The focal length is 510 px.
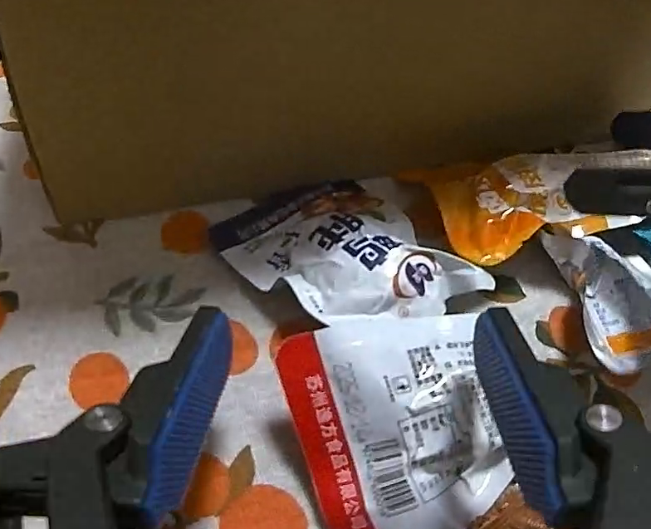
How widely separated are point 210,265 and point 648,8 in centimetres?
21.6

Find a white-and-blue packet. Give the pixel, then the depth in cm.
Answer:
(352,258), 15.7 cm

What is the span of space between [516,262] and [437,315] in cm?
6.0

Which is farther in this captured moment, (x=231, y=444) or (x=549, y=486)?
(x=231, y=444)

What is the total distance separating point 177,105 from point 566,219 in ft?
0.486

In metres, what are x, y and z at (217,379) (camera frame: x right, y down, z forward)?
(-0.025, 0.027, 0.115)

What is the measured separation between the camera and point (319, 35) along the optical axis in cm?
14.5

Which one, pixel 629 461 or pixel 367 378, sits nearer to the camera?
pixel 629 461

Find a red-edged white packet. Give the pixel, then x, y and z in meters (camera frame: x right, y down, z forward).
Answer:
[402,433], at (0.019, 0.045, 0.128)

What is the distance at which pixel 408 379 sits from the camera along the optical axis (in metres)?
0.132

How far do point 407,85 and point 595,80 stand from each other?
0.104 metres

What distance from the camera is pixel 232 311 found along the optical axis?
6.68 inches

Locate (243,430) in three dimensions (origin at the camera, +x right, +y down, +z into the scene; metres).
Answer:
(-0.024, 0.050, 0.146)

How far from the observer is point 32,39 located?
0.378ft

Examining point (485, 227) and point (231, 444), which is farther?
point (485, 227)

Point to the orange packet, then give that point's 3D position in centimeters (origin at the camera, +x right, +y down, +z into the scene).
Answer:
[485,200], at (6.1, -2.3, 18.7)

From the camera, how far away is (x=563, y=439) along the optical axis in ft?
0.246

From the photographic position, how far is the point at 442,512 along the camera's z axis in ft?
0.402

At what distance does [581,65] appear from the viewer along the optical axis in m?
0.192

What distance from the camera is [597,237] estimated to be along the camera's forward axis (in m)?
0.188

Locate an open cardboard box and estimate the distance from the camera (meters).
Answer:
(327, 34), 0.145 meters
